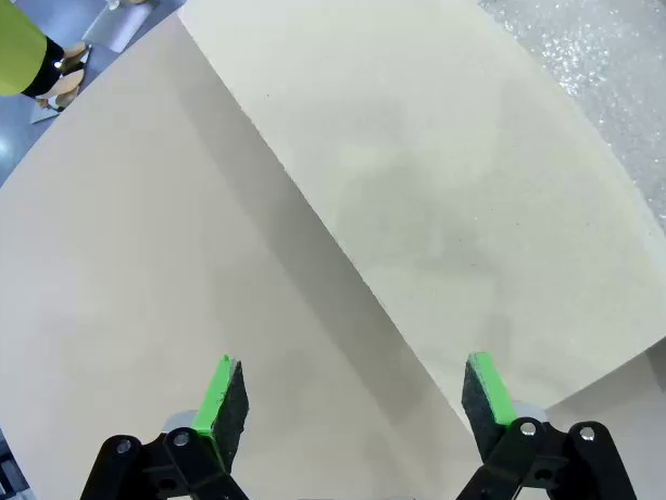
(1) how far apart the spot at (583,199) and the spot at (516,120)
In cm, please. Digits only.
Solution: 4.3
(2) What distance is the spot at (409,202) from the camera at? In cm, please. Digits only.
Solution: 17.6
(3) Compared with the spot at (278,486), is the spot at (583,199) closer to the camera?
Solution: yes
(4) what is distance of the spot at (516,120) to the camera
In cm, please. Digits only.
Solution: 14.6
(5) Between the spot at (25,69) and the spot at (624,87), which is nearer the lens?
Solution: spot at (624,87)
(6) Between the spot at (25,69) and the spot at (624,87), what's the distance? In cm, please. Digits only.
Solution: 166.3
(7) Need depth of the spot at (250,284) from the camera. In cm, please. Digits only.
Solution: 25.3
